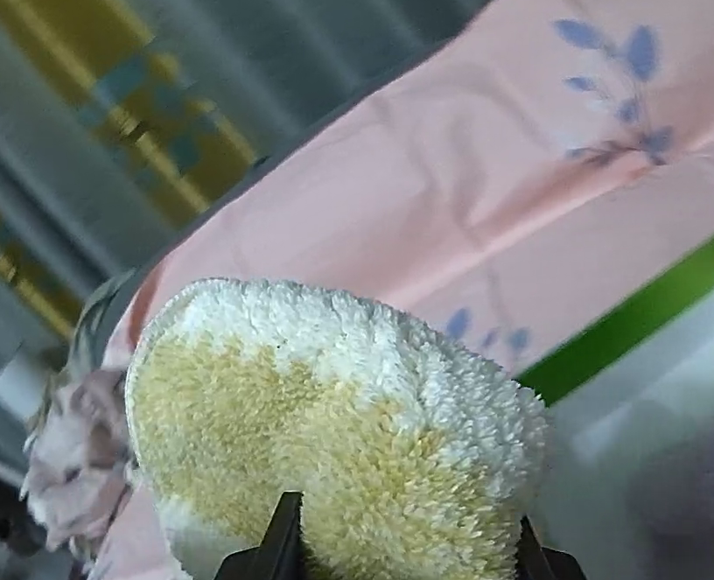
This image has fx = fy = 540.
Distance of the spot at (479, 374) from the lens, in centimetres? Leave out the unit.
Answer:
10
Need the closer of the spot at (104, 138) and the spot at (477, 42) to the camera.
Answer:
spot at (477, 42)
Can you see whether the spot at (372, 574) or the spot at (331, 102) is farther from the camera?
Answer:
spot at (331, 102)
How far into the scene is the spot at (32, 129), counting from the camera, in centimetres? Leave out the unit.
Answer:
100
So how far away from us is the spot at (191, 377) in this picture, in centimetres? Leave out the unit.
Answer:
12
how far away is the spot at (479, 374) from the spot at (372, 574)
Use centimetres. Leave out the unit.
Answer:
4
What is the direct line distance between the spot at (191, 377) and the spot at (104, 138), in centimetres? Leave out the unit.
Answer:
111
